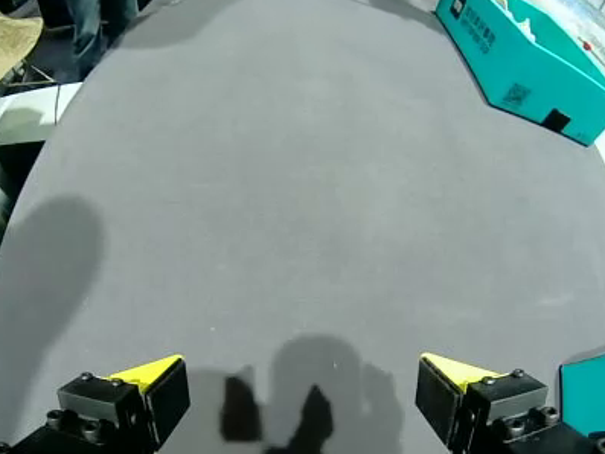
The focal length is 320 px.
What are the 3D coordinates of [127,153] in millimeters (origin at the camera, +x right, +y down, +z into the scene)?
(-188, -82, 306)

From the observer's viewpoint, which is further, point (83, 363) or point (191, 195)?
point (191, 195)

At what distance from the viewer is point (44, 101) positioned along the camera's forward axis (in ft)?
2.048

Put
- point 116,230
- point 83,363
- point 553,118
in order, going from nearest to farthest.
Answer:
1. point 83,363
2. point 116,230
3. point 553,118

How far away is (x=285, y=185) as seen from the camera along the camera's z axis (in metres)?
0.308

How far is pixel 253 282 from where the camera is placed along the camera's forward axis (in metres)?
0.259

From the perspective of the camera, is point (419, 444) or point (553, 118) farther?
point (553, 118)

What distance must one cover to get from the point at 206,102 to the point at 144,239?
182 mm

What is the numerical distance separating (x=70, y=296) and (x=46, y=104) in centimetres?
73.5

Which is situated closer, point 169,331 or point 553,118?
point 169,331

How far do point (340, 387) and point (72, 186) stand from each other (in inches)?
12.84

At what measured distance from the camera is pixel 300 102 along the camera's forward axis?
0.367 meters

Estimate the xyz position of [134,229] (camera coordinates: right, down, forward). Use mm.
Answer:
(-152, 0, 267)

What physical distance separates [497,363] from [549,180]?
0.302 metres

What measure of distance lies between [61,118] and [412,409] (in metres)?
0.513

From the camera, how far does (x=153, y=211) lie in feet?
0.913

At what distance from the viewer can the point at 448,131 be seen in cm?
38.2

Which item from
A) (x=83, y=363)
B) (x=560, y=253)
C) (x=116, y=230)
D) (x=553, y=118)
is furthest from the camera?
(x=553, y=118)

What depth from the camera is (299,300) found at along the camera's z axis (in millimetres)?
257

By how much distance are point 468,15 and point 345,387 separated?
654 mm

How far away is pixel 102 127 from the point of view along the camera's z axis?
32.0 cm

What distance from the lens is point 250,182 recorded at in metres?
0.305

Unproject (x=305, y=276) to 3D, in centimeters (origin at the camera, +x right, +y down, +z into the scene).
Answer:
(0.2, 4.1, 26.7)
